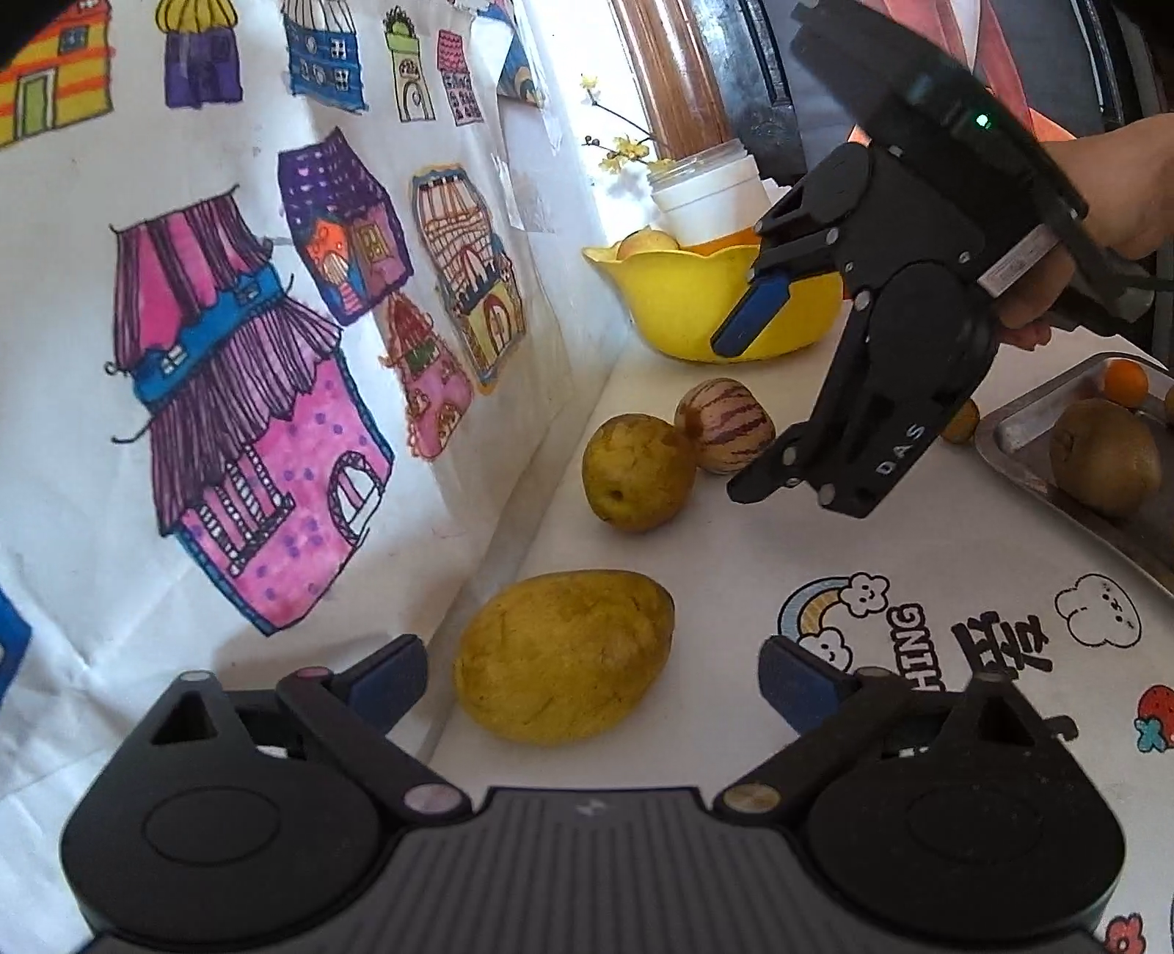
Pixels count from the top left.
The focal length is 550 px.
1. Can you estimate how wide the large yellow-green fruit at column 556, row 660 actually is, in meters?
0.06
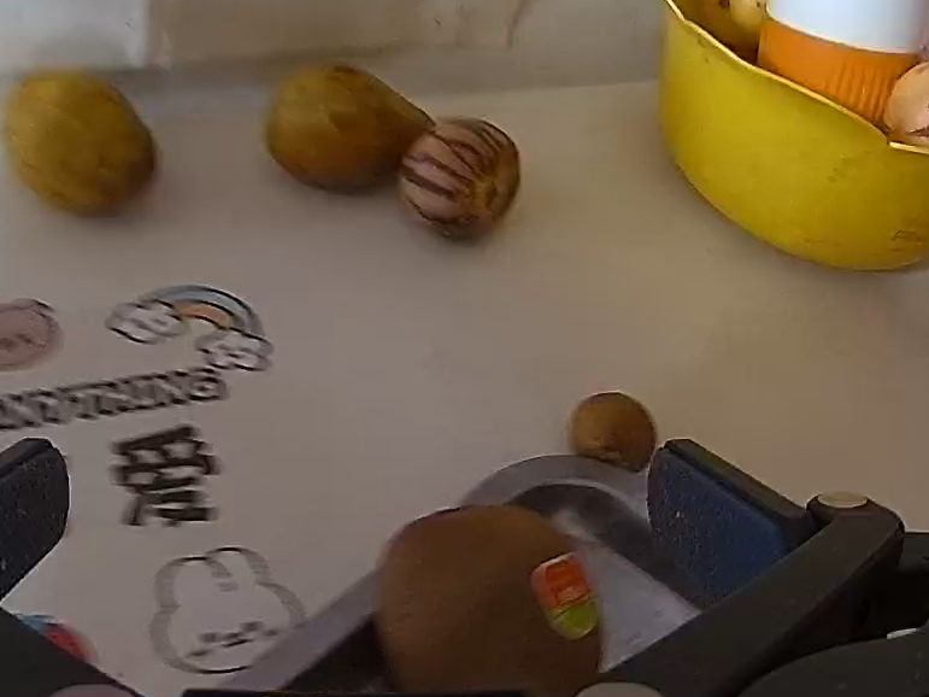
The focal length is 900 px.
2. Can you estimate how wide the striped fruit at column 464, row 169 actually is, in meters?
0.05
